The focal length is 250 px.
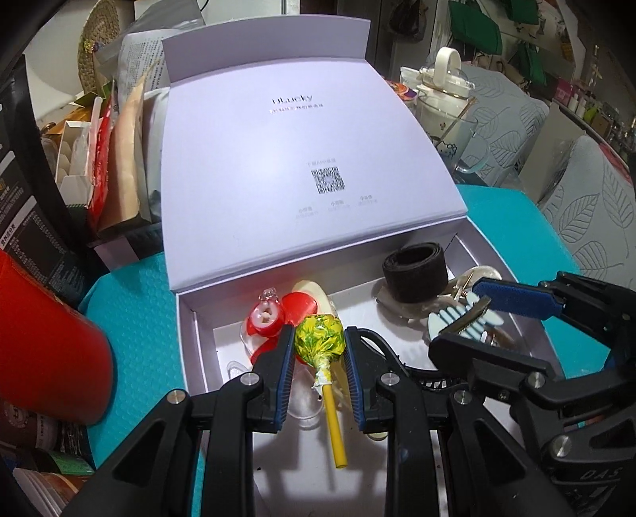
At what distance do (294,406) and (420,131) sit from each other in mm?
242

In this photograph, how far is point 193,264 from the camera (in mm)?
128

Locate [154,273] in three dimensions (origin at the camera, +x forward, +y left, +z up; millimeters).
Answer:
(183, 143, -4)

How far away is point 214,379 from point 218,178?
0.422 ft

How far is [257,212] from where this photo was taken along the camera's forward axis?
140 millimetres

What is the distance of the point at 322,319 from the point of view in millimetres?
110

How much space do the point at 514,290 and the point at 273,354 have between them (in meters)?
0.131

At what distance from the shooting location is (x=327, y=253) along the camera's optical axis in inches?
5.67

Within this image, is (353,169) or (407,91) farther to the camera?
(407,91)

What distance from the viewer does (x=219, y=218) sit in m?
0.136

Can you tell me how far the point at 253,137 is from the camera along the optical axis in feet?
0.500

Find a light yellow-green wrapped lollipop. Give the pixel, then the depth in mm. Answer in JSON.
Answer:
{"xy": [319, 334], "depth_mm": 104}

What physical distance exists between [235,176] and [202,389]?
0.425 feet

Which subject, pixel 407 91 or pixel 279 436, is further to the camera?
pixel 407 91

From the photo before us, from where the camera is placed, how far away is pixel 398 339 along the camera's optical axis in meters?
0.168

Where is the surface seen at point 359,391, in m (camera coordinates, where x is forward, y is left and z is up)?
(0.074, -0.015, -0.041)

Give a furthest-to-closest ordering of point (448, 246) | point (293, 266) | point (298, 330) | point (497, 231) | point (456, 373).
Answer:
point (497, 231) → point (448, 246) → point (293, 266) → point (298, 330) → point (456, 373)

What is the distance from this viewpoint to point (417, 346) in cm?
16.5
